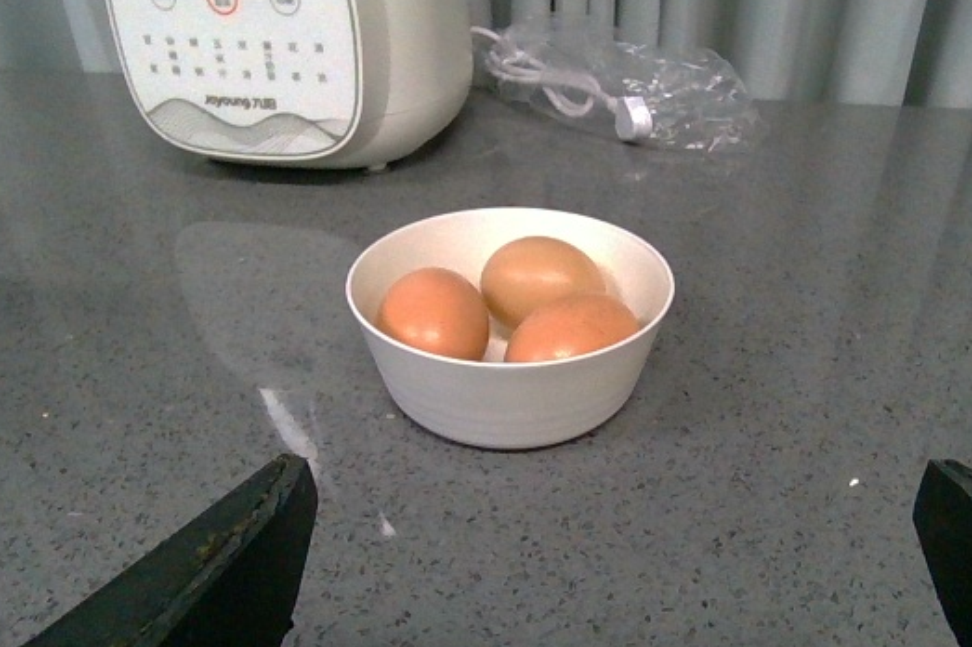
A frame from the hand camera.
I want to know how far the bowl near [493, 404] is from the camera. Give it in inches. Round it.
Roughly 9 inches.
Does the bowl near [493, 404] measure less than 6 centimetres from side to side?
no
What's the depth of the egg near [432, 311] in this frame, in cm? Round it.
I'd say 26 centimetres.
